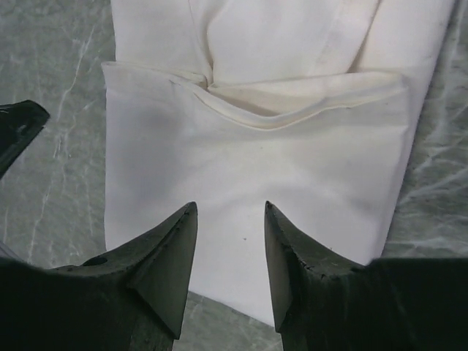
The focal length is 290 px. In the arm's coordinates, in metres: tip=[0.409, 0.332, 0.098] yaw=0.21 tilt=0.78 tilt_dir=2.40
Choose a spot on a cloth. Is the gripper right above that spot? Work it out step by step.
Cloth: pixel (246, 102)
Going straight down, the gripper lands at: (284, 176)
Offset right in the picture ~ -0.027 m
Offset up in the picture ~ 0.052 m
Picture right, in the arm's axes = (cos(yaw), sin(yaw)) = (cos(0.21), sin(0.21)) = (0.978, 0.208)
Picture up, in the arm's axes = (-sin(yaw), cos(yaw)) = (-0.208, 0.978)
Move = offset right * picture right + offset up * picture up = -0.027 * (0.978, 0.208) + 0.052 * (-0.208, 0.978) = (-0.037, 0.045) m
Goal = tip + move = (0.409, 0.332) + (-0.037, 0.045) = (0.372, 0.377) m
Distance to move = sqrt((-0.037)**2 + 0.045**2) = 0.058 m
Lined up (within 0.02 m)? 0.058 >= 0.02, so no
